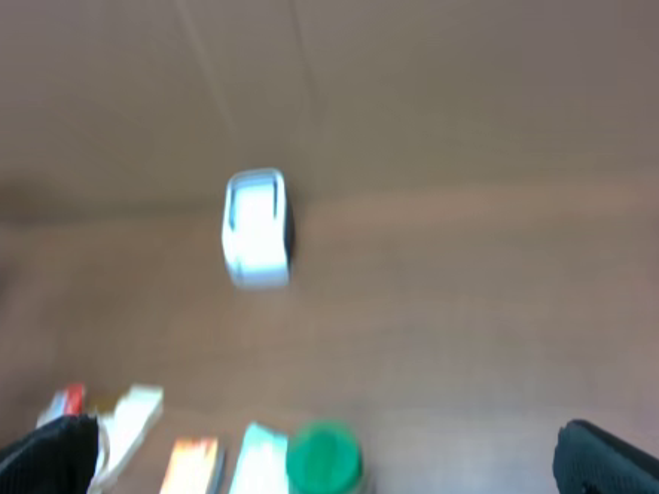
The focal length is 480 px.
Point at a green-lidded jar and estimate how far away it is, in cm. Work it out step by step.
Pixel: (326, 469)
Opposite edges: (292, 487), (365, 464)
Apparent span = √((365 − 292)² + (487 − 464)²) = 77 px
Real span ≈ 6.3 cm
Distance = focal length × real span / apparent span = 480 × 6.3 / 77 = 39.3 cm
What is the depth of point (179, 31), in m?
0.627
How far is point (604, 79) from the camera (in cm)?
58.6
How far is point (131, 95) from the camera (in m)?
0.710
